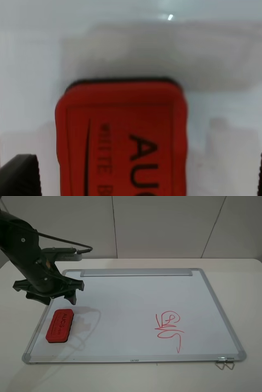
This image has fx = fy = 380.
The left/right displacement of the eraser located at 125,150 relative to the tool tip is 0.009 metres left.
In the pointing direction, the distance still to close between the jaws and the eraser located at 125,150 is 0.029 metres.
